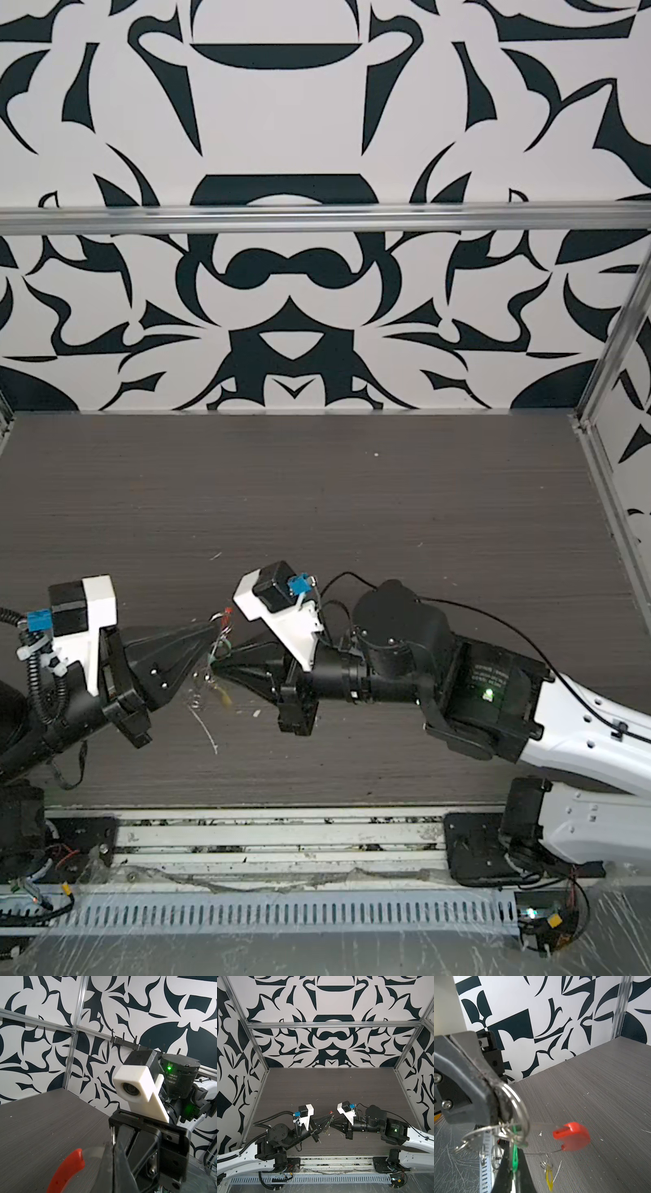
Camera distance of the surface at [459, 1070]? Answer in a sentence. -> I'd say 2 inches.
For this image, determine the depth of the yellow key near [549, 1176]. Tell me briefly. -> Estimated at 14 inches.
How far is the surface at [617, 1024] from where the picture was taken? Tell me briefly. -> 32 inches.
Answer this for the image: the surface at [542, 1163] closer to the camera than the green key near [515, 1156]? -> No
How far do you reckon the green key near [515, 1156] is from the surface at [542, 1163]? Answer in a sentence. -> I'd say 13 inches.
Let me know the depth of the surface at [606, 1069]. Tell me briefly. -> Around 25 inches.
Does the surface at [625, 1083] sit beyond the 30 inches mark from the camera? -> No
